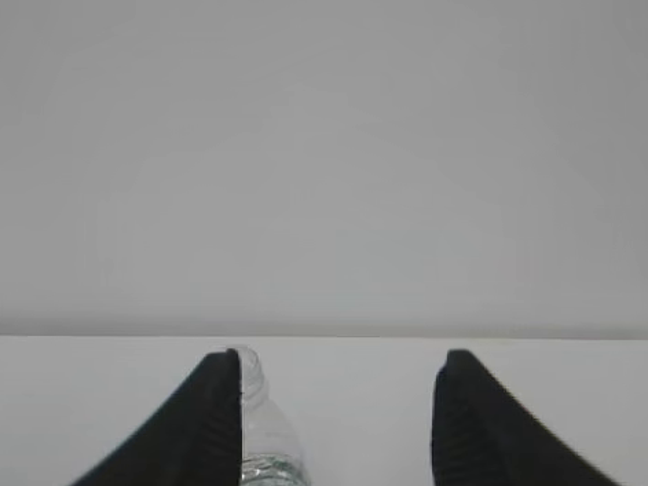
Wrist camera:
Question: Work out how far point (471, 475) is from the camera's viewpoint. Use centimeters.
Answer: 9.4 cm

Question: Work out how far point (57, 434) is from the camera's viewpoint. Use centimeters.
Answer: 54.0 cm

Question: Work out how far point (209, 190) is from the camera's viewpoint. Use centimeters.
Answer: 57.5 cm

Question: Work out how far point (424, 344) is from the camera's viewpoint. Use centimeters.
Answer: 59.8 cm

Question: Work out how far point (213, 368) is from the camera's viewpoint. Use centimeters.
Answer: 10.9 cm

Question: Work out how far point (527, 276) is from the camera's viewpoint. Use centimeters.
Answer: 57.3 cm

